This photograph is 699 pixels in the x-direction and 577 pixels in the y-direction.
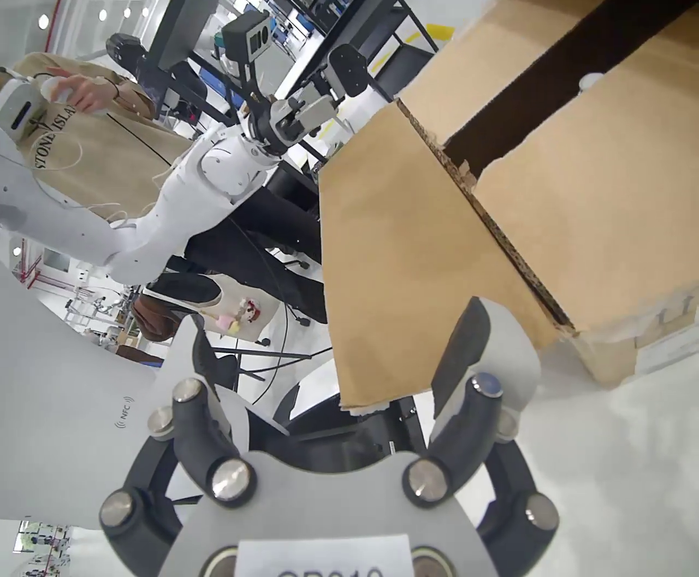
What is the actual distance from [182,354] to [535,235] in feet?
0.540

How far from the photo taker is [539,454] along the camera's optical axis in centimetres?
21.0

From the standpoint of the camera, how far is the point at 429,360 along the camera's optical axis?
0.146 m

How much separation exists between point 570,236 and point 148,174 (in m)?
0.830

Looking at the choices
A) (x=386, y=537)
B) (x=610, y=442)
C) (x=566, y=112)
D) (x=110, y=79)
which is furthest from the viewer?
(x=110, y=79)

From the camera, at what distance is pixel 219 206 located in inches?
17.86

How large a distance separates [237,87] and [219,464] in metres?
0.420

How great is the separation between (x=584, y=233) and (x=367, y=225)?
0.147 meters

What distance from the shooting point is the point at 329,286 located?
230 millimetres

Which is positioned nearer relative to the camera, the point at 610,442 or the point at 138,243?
the point at 610,442

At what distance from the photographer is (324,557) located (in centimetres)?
4.4

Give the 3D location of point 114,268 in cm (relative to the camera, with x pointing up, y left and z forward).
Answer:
(3.1, 46.1, 50.4)

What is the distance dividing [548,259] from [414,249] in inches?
3.07

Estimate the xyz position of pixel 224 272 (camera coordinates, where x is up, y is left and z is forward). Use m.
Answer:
(0.031, 0.377, 0.810)

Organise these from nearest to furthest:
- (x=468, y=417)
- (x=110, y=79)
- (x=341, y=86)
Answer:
(x=468, y=417) → (x=341, y=86) → (x=110, y=79)

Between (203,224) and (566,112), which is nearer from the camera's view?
(566,112)

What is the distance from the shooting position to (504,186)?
0.148 m

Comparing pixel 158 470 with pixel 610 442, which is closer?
pixel 158 470

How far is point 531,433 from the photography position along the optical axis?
22.0 centimetres

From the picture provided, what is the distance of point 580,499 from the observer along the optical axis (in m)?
0.181

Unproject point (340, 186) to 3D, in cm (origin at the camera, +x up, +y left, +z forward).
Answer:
(10.6, 0.7, 28.9)

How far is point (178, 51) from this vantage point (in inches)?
23.50

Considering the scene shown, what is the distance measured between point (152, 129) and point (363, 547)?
2.986 ft
